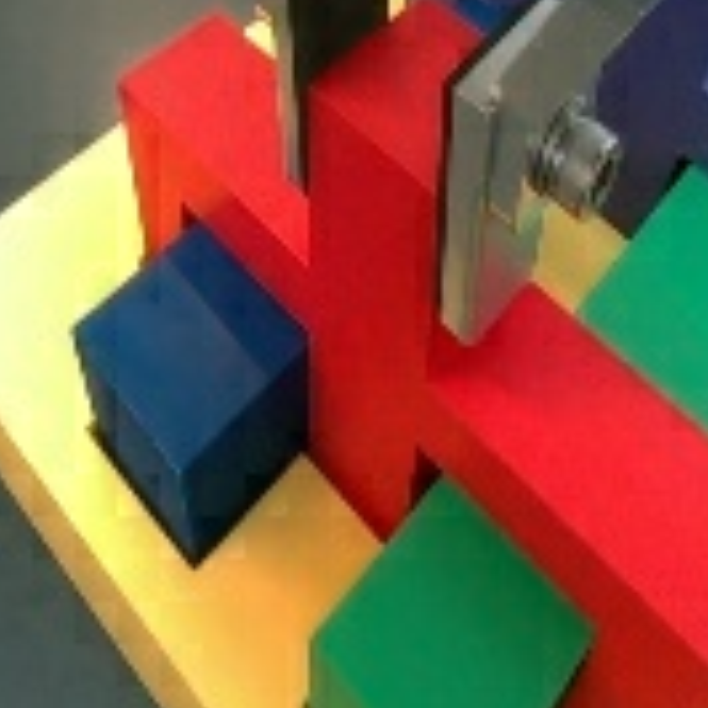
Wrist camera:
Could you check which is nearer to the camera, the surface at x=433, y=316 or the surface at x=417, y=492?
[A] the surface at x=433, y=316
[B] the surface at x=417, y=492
[A] the surface at x=433, y=316
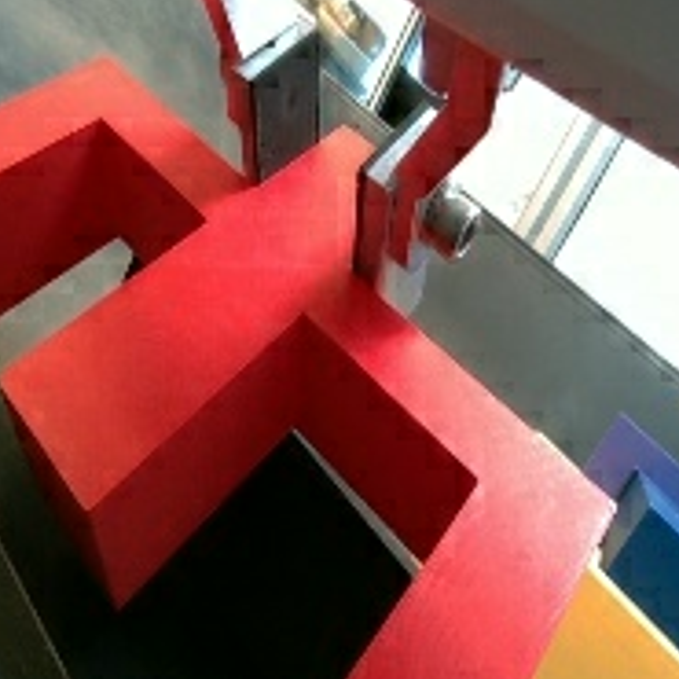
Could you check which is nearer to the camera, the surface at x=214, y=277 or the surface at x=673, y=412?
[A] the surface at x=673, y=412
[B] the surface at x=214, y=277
[B] the surface at x=214, y=277
